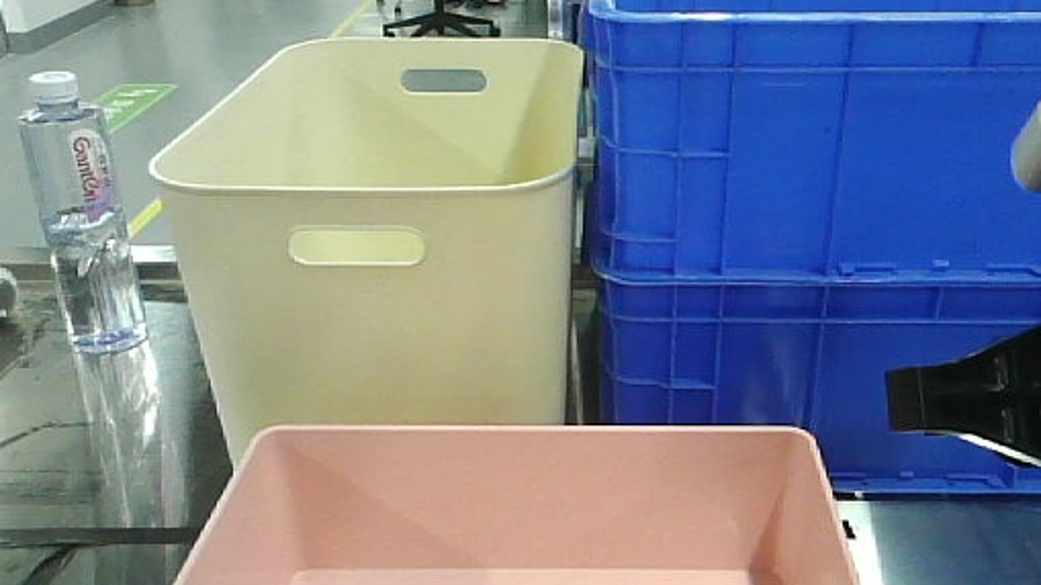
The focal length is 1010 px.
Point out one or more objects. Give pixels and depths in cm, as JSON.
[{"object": "cream plastic basket", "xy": [360, 238], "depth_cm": 94.7}, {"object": "clear water bottle", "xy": [72, 148], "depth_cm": 79.0}]
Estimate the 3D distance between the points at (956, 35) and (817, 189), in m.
0.112
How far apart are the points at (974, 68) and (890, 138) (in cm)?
5.8
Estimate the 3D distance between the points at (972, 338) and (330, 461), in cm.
40.4
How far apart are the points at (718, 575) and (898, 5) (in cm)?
50.4
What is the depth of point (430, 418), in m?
0.638
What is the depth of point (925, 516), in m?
0.676
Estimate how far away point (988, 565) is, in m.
0.635
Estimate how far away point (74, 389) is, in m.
0.816
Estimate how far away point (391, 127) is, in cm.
91.0
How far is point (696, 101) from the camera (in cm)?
57.1
